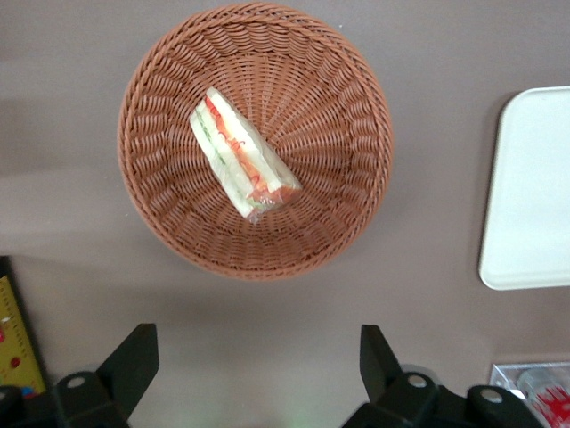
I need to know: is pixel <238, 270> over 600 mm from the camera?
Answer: no
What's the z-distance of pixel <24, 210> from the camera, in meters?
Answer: about 0.441 m
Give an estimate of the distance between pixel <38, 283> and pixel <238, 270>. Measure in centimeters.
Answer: about 29.5 cm
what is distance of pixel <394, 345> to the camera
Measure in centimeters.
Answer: about 52.5 cm
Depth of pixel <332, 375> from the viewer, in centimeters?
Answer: about 54.3 cm
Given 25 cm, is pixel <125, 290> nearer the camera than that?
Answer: no
